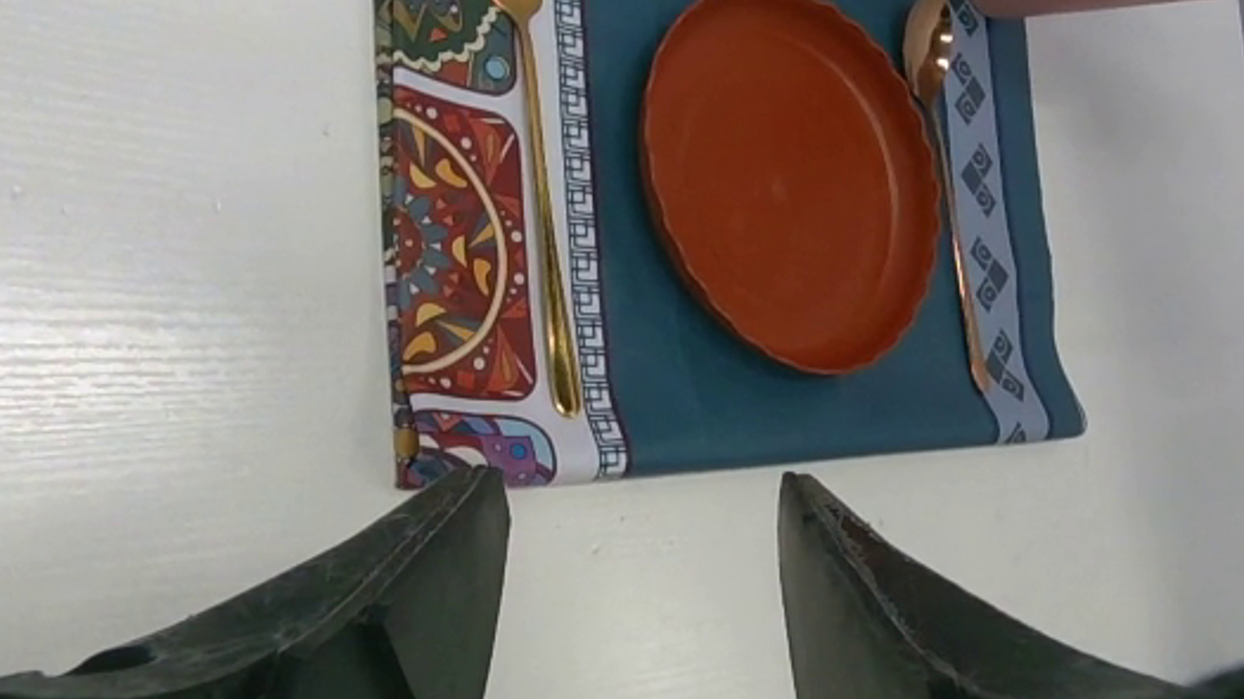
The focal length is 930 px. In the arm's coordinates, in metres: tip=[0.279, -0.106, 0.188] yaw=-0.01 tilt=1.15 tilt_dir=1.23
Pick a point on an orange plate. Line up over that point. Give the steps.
Orange plate: at (790, 178)
Spot straight below the gripper: (328, 502)
Error right in the picture ~ 0.195 m
Error up in the picture ~ 0.152 m
Picture right, in the arm's axes = (cos(yaw), sin(yaw)) = (cos(-0.01), sin(-0.01)) = (1.000, -0.010)
Picture up, in the arm's axes = (-sin(yaw), cos(yaw)) = (0.010, 1.000)
Move = error right * picture right + error up * picture up = 0.195 * (1.000, -0.010) + 0.152 * (0.010, 1.000) = (0.197, 0.150) m
Goal = tip + move = (0.279, -0.106) + (0.197, 0.150) = (0.476, 0.044) m
Distance to move = sqrt(0.197**2 + 0.150**2) = 0.248 m
Already lined up (within 0.02 m)? 0.248 >= 0.02, so no
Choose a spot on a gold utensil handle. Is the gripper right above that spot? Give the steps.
Gold utensil handle: at (558, 325)
Spot straight below the gripper: (328, 502)
Error right in the picture ~ 0.076 m
Error up in the picture ~ 0.067 m
Picture right, in the arm's axes = (cos(yaw), sin(yaw)) = (cos(-0.01), sin(-0.01)) = (1.000, -0.010)
Picture up, in the arm's axes = (-sin(yaw), cos(yaw)) = (0.010, 1.000)
Move = error right * picture right + error up * picture up = 0.076 * (1.000, -0.010) + 0.067 * (0.010, 1.000) = (0.077, 0.066) m
Goal = tip + move = (0.279, -0.106) + (0.077, 0.066) = (0.356, -0.040) m
Distance to move = sqrt(0.077**2 + 0.066**2) = 0.101 m
Lined up (within 0.02 m)? 0.101 >= 0.02, so no
